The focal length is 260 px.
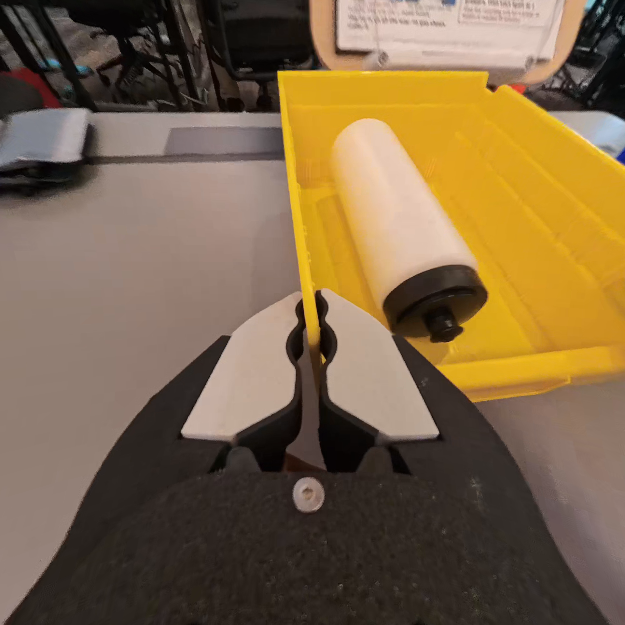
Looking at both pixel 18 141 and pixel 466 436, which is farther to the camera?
pixel 18 141

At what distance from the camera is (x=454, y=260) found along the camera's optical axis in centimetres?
16.3

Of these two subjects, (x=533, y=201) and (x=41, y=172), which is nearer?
(x=533, y=201)

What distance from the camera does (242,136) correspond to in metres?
0.458

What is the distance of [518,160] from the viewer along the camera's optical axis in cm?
22.9

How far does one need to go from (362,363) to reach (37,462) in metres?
0.248

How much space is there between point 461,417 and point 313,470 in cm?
15.3

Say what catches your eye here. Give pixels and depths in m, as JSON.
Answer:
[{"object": "black lid", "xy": [436, 307], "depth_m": 0.163}, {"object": "white bottle", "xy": [392, 202], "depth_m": 0.190}, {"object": "yellow bin", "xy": [527, 216], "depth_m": 0.222}]

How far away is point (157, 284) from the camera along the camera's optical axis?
274 millimetres

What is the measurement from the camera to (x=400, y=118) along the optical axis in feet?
0.908

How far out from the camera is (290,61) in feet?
4.637

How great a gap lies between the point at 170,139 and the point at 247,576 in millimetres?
570

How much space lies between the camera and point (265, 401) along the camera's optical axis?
71 millimetres

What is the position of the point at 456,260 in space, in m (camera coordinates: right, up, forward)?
(0.089, 0.032, 0.163)

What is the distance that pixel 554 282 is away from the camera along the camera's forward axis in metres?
0.202

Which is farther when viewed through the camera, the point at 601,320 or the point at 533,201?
the point at 533,201

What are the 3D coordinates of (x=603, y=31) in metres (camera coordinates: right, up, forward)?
(3.365, 3.255, 3.037)

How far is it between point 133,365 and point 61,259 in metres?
0.170
